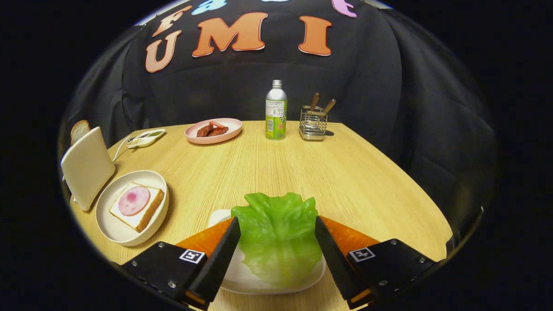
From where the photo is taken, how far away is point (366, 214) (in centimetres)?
19.4

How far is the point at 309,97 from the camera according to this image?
674 millimetres

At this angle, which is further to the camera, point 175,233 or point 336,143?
point 336,143

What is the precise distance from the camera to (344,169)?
0.32 metres

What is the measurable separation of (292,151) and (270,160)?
3.03 inches

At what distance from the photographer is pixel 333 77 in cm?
60.7

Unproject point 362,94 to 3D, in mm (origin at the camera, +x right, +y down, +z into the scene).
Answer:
(432, -358, 615)

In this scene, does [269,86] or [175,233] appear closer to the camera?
[175,233]

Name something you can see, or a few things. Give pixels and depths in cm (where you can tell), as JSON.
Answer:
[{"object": "toaster", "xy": [86, 167]}, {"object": "slice", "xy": [79, 130]}, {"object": "plate", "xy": [113, 226]}, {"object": "pink dish", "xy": [212, 131], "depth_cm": 48.5}, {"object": "lettuce leaf", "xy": [277, 236], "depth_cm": 14.1}]

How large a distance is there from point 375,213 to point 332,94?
668 mm

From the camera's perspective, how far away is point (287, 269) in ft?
0.35

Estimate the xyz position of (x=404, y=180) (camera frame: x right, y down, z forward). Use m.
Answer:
(0.313, 0.068, 0.262)

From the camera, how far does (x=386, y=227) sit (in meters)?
0.16

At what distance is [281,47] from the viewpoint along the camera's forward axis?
1.702 feet

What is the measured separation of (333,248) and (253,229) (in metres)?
0.10

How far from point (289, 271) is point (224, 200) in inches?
6.59

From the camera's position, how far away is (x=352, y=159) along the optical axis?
362mm

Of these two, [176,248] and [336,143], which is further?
[336,143]
